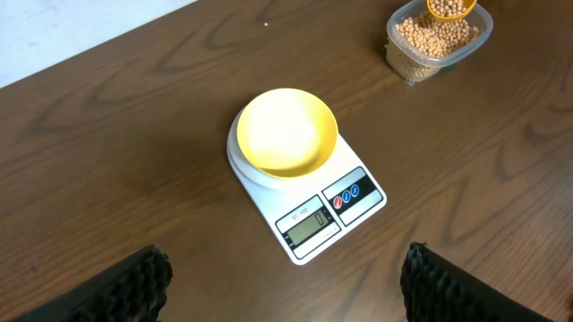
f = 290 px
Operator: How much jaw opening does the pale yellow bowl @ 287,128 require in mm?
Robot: 119
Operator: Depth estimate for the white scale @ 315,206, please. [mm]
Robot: 376
